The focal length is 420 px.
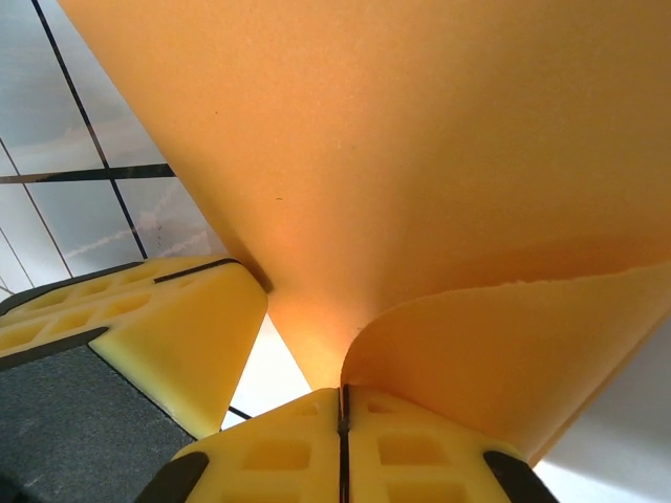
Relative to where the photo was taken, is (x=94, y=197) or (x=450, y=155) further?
(x=94, y=197)

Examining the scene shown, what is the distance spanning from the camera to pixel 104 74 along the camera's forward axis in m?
0.117

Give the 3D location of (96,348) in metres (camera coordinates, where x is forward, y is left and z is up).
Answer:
(0.081, 0.047, -0.018)

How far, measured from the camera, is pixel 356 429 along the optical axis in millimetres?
70

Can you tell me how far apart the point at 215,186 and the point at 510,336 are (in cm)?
7.9

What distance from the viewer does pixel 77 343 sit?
0.082 metres

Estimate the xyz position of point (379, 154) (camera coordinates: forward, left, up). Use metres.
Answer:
(0.074, -0.008, 0.018)

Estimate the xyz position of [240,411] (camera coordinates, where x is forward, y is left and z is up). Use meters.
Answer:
(0.166, 0.038, -0.062)

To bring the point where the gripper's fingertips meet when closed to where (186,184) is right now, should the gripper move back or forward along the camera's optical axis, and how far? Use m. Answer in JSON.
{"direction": "forward", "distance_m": 0.023}

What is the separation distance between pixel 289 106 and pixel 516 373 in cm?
6.4

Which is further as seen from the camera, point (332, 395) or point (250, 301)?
point (250, 301)

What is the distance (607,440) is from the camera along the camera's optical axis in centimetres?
7.2

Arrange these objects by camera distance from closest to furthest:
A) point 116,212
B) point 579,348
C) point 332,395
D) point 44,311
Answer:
point 579,348 < point 332,395 < point 44,311 < point 116,212

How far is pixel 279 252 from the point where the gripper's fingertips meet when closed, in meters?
0.040

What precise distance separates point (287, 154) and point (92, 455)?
0.076 m

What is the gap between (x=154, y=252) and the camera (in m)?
0.148

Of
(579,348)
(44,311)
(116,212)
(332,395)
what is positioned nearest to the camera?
(579,348)

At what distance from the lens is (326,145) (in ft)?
0.263

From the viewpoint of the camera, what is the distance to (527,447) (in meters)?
0.078

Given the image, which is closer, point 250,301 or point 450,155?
point 450,155

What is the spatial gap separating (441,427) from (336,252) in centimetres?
4.1

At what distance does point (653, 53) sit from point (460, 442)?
0.190 ft

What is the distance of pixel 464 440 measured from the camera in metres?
0.066

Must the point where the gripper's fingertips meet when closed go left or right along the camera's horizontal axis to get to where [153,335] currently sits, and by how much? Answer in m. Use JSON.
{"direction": "left", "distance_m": 0.040}

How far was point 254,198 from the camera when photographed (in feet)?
0.329

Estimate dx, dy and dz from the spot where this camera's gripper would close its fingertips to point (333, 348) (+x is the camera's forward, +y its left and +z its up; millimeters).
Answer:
(15, 2, 10)

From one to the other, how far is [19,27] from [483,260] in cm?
16.3
